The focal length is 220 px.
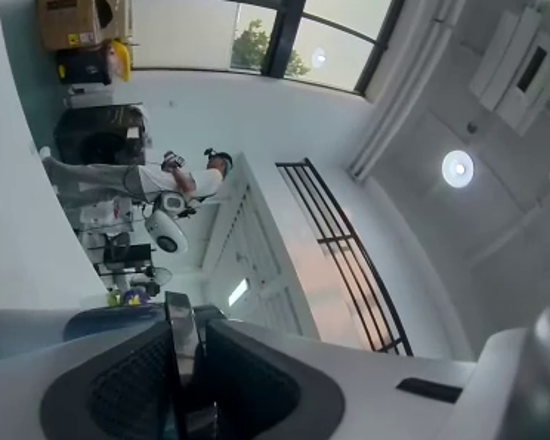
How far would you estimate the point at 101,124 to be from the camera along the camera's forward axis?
59.11 inches

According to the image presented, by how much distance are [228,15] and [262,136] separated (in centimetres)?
182.1

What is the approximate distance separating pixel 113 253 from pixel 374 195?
17.453 feet

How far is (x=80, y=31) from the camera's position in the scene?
0.971 meters

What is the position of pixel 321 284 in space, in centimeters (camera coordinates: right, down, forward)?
(54.3, 71.8, 260.3)

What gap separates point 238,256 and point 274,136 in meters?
2.089

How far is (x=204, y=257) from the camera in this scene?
245.12 inches

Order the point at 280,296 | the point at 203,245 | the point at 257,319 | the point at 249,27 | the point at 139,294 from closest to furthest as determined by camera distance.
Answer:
1. the point at 139,294
2. the point at 249,27
3. the point at 280,296
4. the point at 257,319
5. the point at 203,245

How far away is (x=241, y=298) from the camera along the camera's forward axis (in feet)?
13.542

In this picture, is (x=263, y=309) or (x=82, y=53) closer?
(x=82, y=53)

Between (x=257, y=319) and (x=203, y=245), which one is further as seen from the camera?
(x=203, y=245)

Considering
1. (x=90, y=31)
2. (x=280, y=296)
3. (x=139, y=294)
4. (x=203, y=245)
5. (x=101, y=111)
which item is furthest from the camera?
(x=203, y=245)

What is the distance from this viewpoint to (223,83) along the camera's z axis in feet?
8.489

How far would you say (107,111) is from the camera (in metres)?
1.624

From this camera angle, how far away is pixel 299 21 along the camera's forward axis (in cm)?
247.0

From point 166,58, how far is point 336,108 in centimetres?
276.4

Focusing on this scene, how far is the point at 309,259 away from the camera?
2.750m

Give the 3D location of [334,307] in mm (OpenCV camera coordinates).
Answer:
(687, 948, 2486)

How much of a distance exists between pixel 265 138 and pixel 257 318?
3148 millimetres

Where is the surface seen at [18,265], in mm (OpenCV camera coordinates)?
(-319, 66, 159)

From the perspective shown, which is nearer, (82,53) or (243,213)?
(82,53)

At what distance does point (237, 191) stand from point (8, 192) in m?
4.211

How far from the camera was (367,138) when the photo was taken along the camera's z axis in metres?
4.413
